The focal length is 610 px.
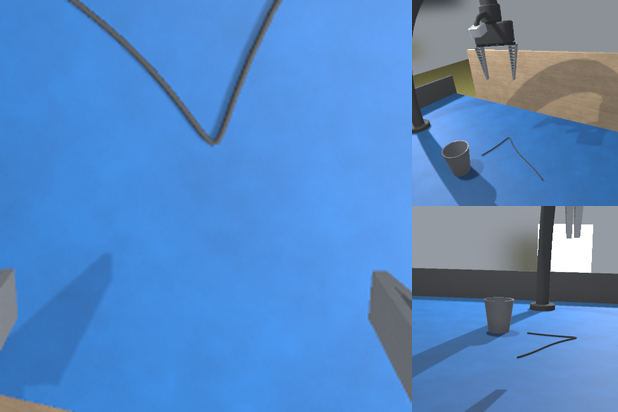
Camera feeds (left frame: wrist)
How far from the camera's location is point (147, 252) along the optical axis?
1.384ft

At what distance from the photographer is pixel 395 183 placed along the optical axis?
405 mm

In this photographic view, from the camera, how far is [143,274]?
0.427 metres

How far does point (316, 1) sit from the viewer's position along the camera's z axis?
14.42 inches

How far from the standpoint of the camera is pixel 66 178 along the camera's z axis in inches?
15.91

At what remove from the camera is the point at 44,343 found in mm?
445

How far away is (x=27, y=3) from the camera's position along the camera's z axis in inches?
14.42
